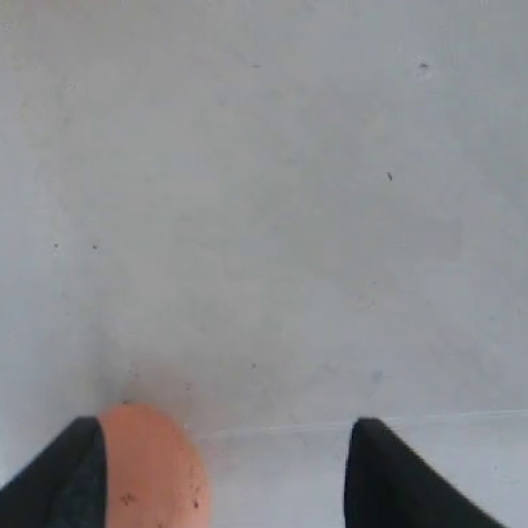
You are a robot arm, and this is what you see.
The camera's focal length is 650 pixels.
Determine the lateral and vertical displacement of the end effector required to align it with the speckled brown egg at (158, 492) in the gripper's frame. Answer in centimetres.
Left: 2.1cm / down: 5.2cm
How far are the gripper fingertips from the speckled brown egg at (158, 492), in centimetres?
Around 8.2cm
